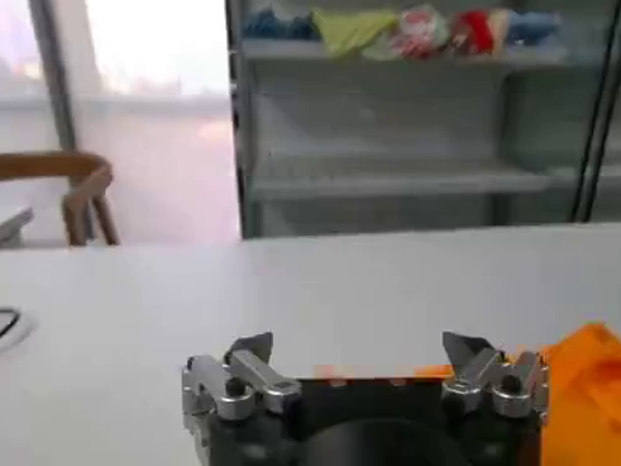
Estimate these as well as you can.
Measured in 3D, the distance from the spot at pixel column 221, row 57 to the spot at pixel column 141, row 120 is 15.6 in.
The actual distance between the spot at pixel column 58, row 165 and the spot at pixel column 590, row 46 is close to 66.3 in.
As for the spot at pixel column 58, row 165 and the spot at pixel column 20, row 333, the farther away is the spot at pixel column 58, row 165.
